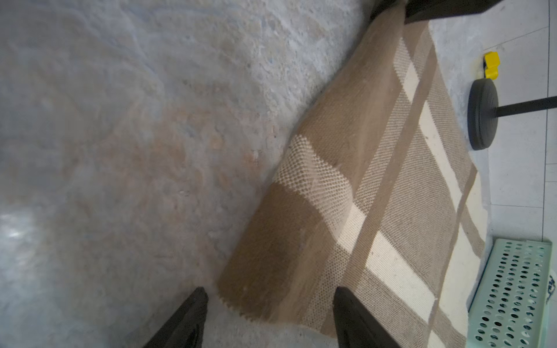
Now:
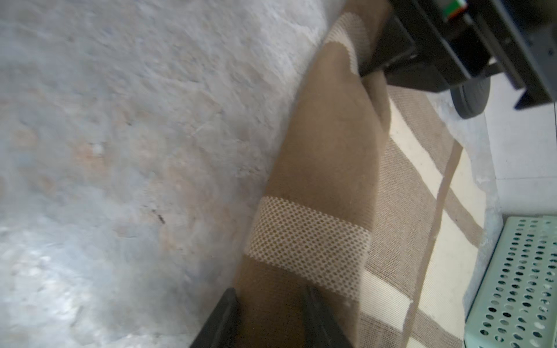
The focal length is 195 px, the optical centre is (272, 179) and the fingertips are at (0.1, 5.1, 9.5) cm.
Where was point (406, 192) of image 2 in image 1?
[439, 205]
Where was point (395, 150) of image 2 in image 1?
[436, 169]
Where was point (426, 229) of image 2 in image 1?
[448, 238]
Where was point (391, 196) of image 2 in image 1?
[430, 207]
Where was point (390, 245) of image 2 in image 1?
[426, 248]
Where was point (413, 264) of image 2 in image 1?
[438, 267]
